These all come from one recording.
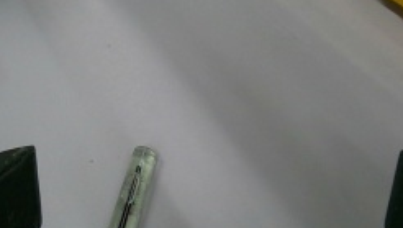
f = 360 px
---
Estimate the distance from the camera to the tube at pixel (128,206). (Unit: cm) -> Roughly 14.9cm from the viewpoint.
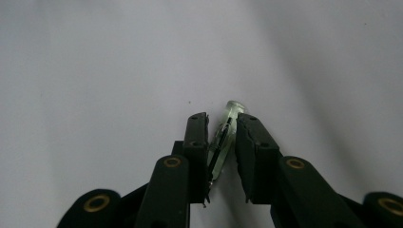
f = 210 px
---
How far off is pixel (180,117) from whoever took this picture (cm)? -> 12.3cm.
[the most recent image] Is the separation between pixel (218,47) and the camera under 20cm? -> yep
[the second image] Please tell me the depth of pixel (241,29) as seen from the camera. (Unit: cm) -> I'd say 13.4cm.
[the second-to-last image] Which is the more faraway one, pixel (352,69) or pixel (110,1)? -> Pixel (110,1) is more distant.
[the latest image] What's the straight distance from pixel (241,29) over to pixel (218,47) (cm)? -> Roughly 1.9cm.
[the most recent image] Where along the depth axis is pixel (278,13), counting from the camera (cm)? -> I'd estimate 13.4cm.
